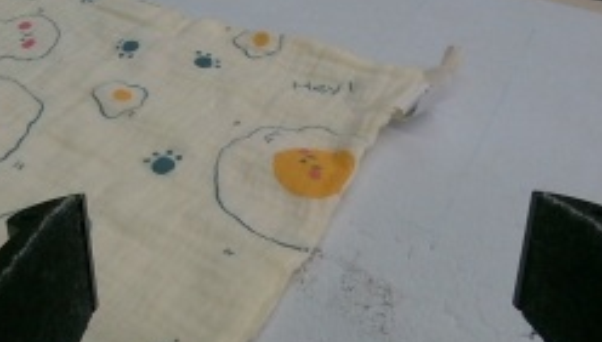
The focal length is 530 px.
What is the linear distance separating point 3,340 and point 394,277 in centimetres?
14.7

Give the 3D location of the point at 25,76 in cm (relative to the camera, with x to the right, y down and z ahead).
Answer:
(-14.7, -5.1, 27.0)

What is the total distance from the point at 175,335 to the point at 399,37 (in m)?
0.231

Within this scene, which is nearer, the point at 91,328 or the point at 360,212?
the point at 91,328

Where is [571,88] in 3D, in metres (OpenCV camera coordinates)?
(0.143, -0.043, 0.298)

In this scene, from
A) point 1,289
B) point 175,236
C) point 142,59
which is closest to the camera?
point 1,289

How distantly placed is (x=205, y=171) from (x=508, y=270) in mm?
125

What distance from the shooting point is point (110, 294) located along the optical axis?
174mm

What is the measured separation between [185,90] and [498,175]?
0.155 metres

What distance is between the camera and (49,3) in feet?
1.098

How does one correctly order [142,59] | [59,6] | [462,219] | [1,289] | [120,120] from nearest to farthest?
[1,289]
[462,219]
[120,120]
[142,59]
[59,6]

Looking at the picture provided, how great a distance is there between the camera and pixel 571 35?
0.345 metres

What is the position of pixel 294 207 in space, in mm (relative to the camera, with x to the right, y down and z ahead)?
(-3, 15, 213)

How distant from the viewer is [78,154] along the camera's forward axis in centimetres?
22.8

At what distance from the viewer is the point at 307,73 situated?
0.952 feet

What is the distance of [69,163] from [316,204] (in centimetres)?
10.9

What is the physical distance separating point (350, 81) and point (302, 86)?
27 millimetres

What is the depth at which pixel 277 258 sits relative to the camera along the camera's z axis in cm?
19.3

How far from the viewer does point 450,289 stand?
7.48 inches

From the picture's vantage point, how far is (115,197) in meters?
0.209

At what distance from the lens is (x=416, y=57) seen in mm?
311

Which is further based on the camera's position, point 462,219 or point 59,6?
point 59,6

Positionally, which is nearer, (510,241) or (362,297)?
(362,297)
